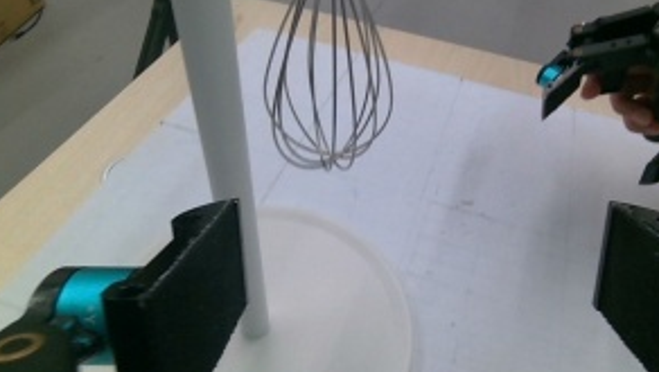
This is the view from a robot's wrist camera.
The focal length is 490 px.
**Question:** How far away does point (450, 165) sit from the point where this was shot?
1) 44.7 centimetres
2) 90.2 centimetres
3) 181.7 centimetres
4) 22.2 centimetres
**Answer:** 1

**Question:** What distance separates point (434, 206) from point (450, 165)?
1) 24.4 centimetres
2) 11.6 centimetres
3) 5.5 centimetres
4) 51.3 centimetres
**Answer:** 3

**Question:** does the camera sit more than 70 centimetres from point (380, 183)
1) No
2) Yes
**Answer:** 1

**Question:** depth of point (159, 109)
1) 34.3 centimetres
2) 49.4 centimetres
3) 71.0 centimetres
**Answer:** 2

**Question:** Let me know the depth of point (183, 3).
1) 16.7 centimetres
2) 79.5 centimetres
3) 36.5 centimetres
**Answer:** 1

